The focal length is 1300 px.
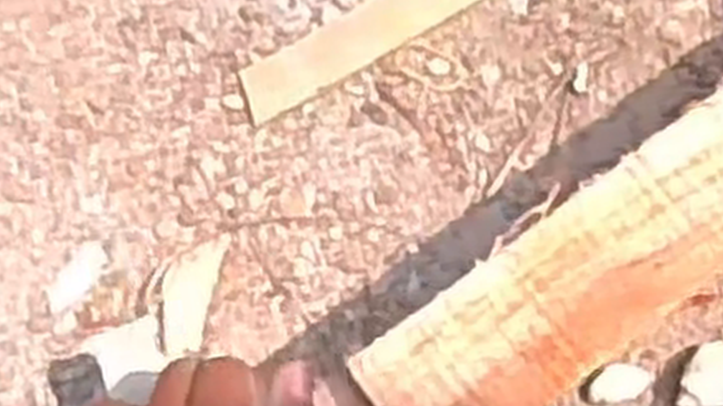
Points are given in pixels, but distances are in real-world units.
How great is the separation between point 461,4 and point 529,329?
0.209m

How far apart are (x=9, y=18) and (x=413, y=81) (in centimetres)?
19.4

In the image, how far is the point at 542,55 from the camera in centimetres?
61.8

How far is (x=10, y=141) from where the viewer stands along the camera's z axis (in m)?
0.609

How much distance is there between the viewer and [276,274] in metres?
0.588

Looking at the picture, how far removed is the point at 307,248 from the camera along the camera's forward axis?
1.943ft

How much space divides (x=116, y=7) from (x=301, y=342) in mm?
188

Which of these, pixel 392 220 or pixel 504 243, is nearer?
pixel 504 243

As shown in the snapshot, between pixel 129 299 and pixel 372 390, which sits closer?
pixel 372 390

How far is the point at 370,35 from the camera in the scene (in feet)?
2.034

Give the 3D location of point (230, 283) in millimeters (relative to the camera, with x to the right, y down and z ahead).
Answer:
(-59, 36, 586)

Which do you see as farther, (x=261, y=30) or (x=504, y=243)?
(x=261, y=30)

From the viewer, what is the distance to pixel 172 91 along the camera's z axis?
61.7 centimetres

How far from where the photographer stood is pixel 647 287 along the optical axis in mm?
474

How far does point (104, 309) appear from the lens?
0.584 m

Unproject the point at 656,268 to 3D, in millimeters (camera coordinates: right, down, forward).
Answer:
(109, 24, 475)

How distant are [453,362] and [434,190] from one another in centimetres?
14.8

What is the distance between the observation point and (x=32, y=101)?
614 millimetres

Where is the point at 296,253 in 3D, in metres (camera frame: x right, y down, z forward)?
(-0.030, 0.023, 0.591)

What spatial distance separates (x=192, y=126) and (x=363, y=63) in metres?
0.086

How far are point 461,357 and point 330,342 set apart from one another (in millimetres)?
121
